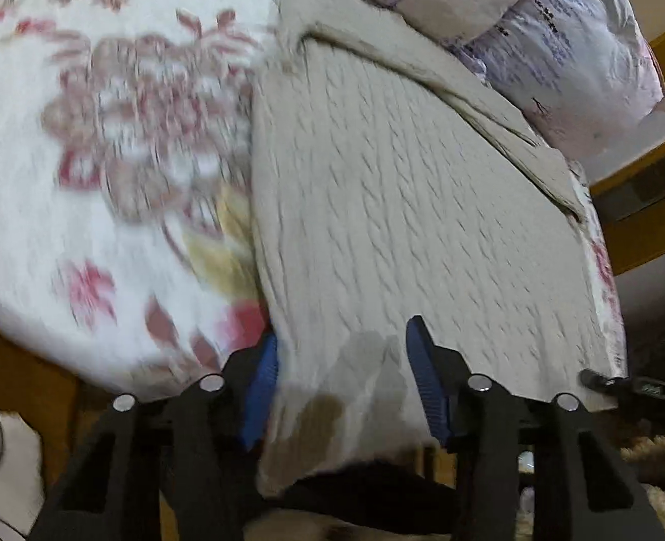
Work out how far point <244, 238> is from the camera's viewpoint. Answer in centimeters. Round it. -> 17cm from the camera.
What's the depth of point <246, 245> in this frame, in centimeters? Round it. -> The depth is 17cm.
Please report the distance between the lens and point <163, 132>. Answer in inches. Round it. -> Its depth is about 6in.
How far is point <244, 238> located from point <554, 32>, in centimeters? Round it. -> Around 58cm.
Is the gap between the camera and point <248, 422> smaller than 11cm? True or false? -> true
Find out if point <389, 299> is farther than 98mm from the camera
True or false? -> true
